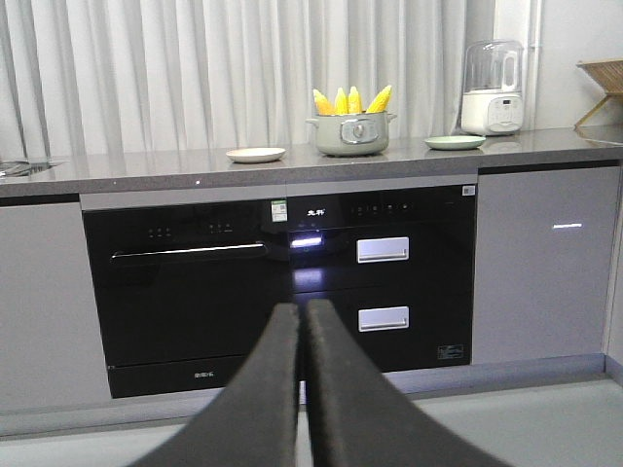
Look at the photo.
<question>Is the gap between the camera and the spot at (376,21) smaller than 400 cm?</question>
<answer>Yes</answer>
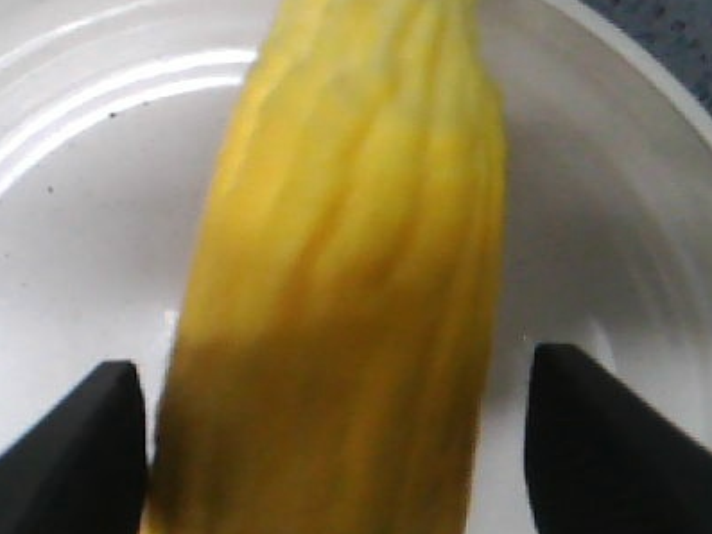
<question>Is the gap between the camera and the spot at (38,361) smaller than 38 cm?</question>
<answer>Yes</answer>
